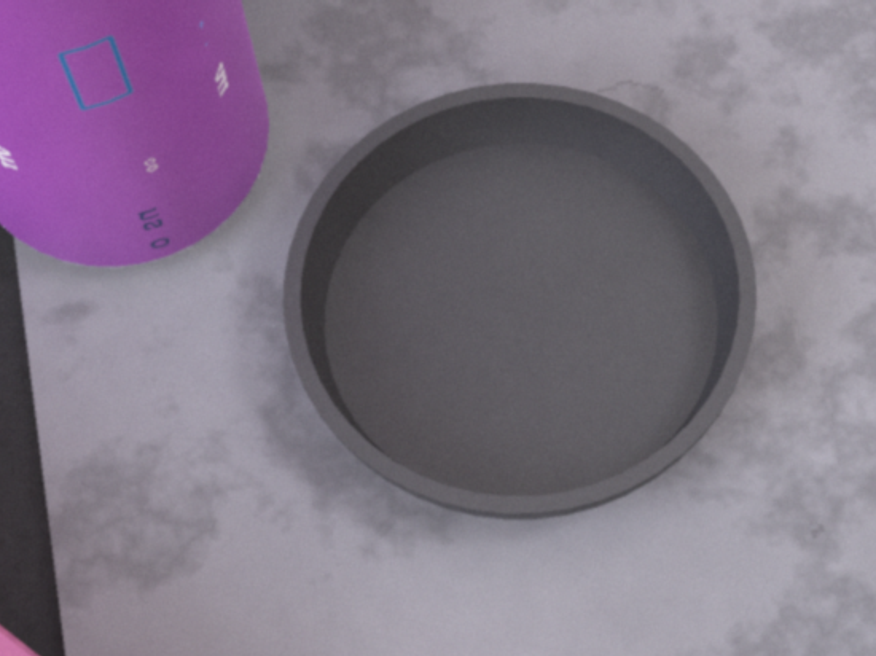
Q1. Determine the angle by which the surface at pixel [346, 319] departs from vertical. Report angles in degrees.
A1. 90 deg

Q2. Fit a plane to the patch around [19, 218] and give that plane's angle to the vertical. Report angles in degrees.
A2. 0 deg

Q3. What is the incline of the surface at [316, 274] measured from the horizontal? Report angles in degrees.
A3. 74 deg

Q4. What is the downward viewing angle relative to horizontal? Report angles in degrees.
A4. 66 deg

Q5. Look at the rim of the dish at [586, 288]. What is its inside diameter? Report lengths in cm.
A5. 7.4 cm

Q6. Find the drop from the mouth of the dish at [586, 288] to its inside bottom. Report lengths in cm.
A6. 1.1 cm

